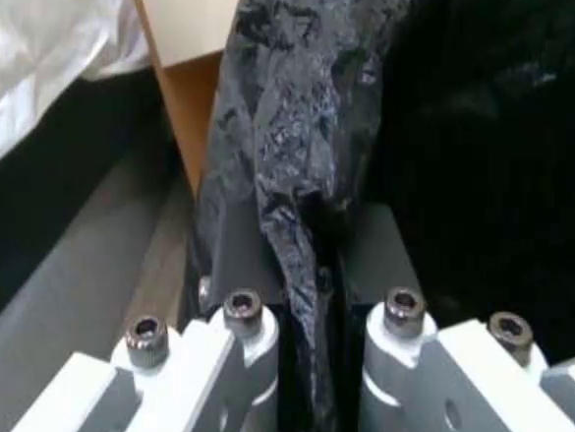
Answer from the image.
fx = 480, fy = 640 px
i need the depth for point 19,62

49.8 cm

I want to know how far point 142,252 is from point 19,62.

40.2 cm

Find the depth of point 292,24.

12.4 cm

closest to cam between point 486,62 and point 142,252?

point 486,62

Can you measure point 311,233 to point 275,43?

4.3 cm

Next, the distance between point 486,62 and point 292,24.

9.3 cm

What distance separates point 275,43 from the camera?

12.8 cm

